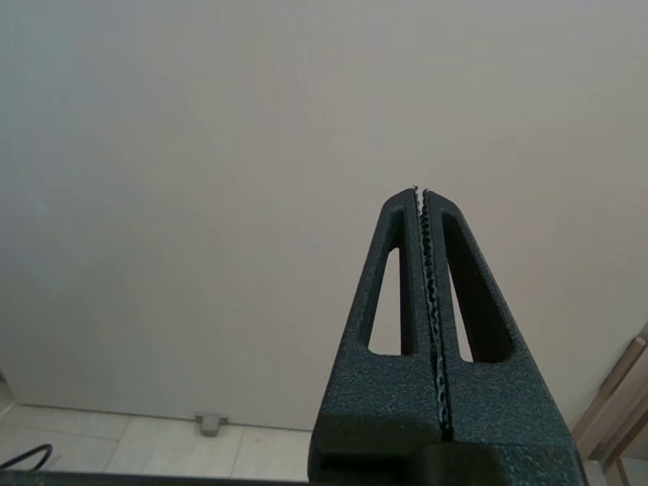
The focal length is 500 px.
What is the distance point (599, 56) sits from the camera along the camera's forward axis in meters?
0.415

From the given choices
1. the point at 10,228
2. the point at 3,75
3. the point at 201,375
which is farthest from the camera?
the point at 201,375

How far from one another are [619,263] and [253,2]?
0.487m

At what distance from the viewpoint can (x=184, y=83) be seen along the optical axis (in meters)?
0.488

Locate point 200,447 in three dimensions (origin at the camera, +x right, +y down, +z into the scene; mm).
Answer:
(-201, 337, 843)

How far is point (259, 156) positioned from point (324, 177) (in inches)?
2.80

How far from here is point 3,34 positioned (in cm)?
48.2

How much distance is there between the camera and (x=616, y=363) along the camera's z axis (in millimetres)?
666

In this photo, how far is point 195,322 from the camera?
2.327 feet

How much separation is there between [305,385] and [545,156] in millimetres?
495

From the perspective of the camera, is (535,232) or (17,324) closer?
(535,232)

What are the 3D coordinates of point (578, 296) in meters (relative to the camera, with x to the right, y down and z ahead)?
(0.320, 0.067, 0.595)

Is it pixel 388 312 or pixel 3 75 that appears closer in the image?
pixel 3 75

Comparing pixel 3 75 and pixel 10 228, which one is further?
pixel 10 228

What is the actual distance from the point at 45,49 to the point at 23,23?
0.026 m

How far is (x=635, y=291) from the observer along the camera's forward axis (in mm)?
580

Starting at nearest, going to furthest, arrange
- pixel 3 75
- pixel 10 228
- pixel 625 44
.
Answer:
pixel 625 44
pixel 3 75
pixel 10 228

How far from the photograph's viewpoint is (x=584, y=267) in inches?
22.26

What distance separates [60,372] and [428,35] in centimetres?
75.0

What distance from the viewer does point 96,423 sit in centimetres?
87.2

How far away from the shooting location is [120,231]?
0.618m

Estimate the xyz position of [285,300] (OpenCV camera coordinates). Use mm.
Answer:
(-49, 75, 660)

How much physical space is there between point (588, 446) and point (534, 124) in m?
0.599
